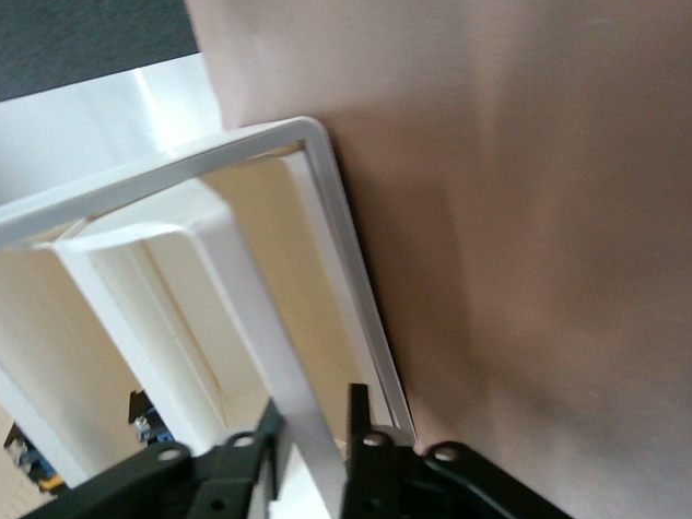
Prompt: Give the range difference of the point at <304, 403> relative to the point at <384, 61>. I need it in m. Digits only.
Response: -0.045

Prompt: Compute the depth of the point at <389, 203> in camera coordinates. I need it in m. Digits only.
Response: 0.226

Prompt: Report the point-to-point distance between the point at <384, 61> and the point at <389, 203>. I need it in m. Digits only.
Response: 0.073

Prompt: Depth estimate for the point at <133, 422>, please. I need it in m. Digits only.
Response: 0.285

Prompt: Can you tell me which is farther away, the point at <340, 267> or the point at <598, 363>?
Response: point at <340, 267>

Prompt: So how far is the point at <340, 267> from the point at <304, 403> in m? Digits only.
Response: 0.161

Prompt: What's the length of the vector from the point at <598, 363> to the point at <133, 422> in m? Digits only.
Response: 0.283

